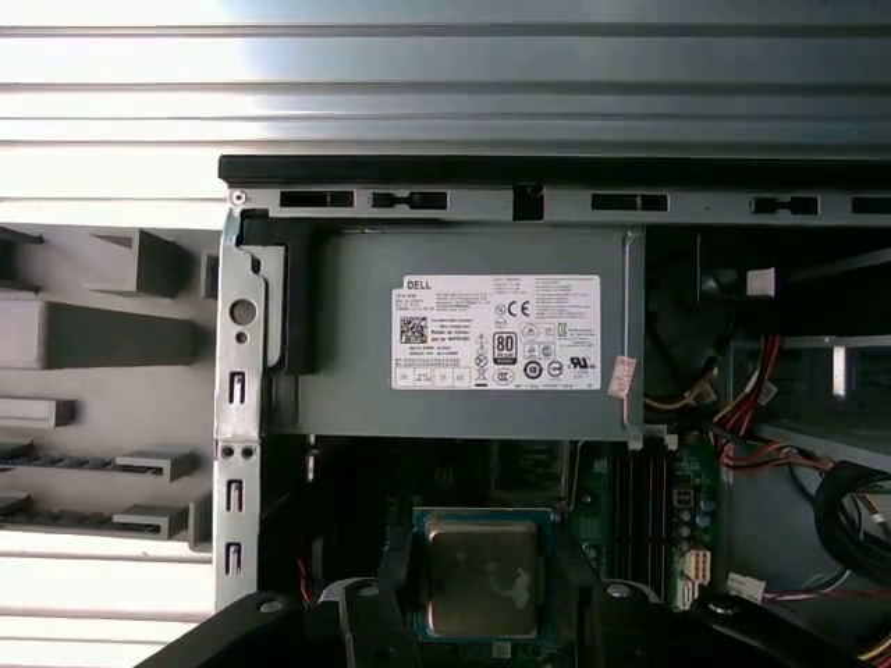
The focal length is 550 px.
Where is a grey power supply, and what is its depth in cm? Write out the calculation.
Location: (460, 350)
Edge pixels: (317, 329), (640, 333)
Apparent size = √((640 - 317)² + (333 - 329)²) = 323 px
Physical size ≈ 12.0 cm
Depth = focal length × physical size / apparent size = 550 × 12.0 / 323 = 20.4 cm
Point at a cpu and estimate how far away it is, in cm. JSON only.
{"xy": [481, 576], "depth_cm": 14.7}
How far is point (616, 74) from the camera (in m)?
0.36
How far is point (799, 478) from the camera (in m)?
0.35
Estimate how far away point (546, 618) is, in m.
0.15
